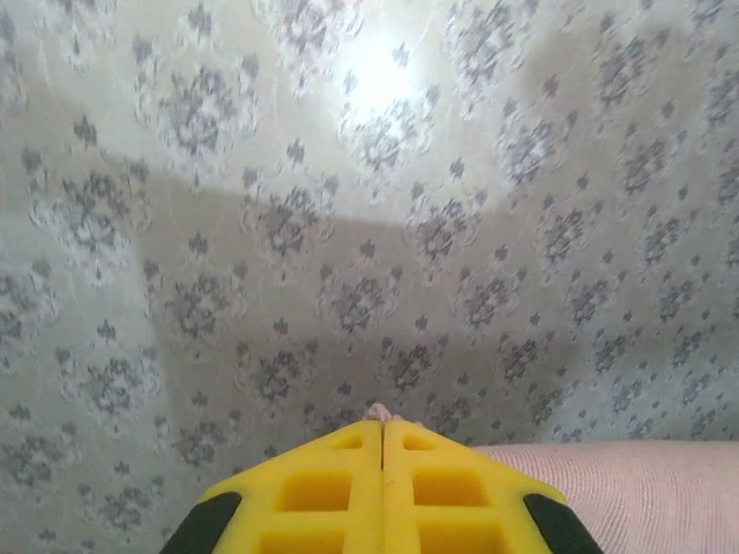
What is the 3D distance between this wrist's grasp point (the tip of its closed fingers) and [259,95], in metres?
0.235

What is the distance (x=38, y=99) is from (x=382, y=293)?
0.243m

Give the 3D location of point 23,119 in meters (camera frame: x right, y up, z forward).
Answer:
(-0.186, 0.084, 0.237)

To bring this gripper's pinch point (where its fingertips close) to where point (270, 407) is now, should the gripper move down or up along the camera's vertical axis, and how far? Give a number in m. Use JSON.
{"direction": "down", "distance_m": 0.072}

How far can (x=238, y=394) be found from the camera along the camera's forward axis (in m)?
0.357

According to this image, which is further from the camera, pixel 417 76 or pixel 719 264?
pixel 719 264

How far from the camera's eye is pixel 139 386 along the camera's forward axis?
32.7 centimetres

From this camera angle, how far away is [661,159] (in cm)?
38.0

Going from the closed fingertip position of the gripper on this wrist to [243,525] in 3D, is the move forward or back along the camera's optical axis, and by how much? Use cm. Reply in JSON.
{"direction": "back", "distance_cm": 3.6}

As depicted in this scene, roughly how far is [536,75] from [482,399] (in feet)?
0.967

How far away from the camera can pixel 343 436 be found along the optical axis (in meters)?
0.082

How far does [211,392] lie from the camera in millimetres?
349

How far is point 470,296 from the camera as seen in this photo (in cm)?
38.3

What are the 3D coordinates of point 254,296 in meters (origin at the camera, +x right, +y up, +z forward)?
(-0.086, -0.013, 0.323)

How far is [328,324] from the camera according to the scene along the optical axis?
0.353 metres

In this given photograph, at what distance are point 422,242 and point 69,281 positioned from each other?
0.237 m

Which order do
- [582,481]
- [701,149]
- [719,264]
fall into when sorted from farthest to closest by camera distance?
1. [719,264]
2. [701,149]
3. [582,481]

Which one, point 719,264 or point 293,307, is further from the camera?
point 719,264

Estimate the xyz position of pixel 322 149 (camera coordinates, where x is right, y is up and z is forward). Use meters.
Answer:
(-0.034, 0.083, 0.292)

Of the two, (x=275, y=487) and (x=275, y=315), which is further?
(x=275, y=315)

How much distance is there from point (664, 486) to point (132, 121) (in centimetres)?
32.6

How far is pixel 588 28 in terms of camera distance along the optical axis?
309mm

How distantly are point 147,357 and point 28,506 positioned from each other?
16.1cm

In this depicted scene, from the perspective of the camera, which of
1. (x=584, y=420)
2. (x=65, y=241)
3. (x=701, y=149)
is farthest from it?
(x=584, y=420)

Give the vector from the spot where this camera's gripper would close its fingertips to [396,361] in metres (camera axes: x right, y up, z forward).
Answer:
(0.017, -0.038, 0.299)

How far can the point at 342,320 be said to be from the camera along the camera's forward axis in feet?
1.165

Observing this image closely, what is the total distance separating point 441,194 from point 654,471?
21.2 cm
